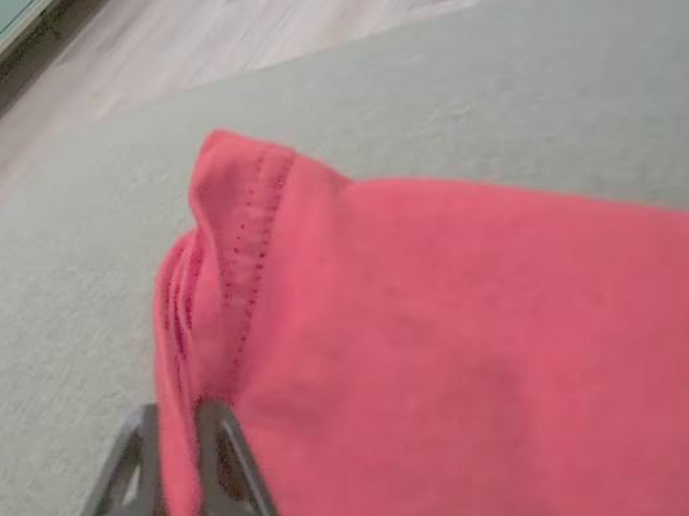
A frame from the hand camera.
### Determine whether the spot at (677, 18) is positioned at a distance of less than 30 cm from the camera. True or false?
true

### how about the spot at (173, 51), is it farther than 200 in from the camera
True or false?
false

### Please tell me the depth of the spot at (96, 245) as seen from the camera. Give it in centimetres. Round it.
30 cm

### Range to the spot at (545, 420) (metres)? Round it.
0.13 m

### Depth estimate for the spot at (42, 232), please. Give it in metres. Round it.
0.35 m

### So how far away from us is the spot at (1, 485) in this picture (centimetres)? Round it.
20 cm

